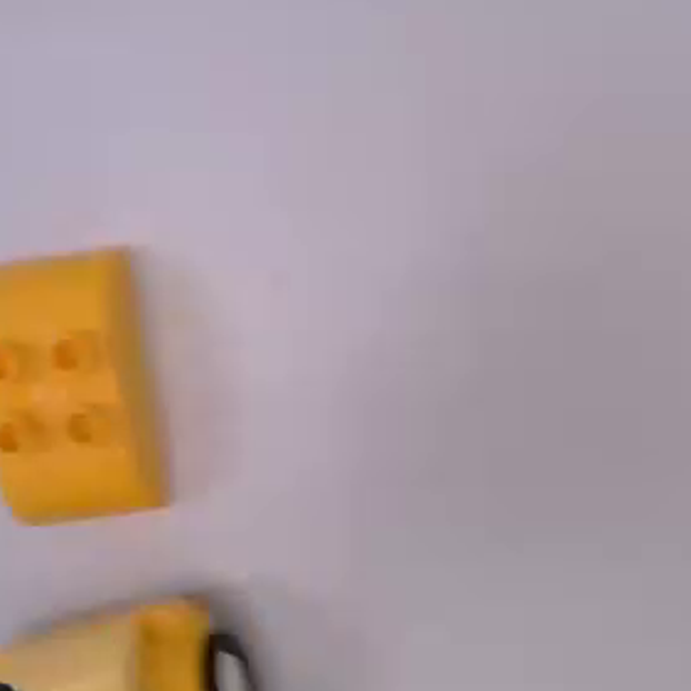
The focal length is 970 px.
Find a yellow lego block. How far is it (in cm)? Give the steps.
Position in the image: (55, 320)
Opposite edges: (43, 259), (85, 514)
Span in pixels = √((85 − 43)² + (514 − 259)²) = 258 px
True span ≈ 5.8 cm
Depth = focal length × true span / span in pixels = 970 × 5.8 / 258 = 21.8 cm
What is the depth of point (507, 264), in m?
0.228
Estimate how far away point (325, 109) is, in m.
0.225
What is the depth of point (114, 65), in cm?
22.3
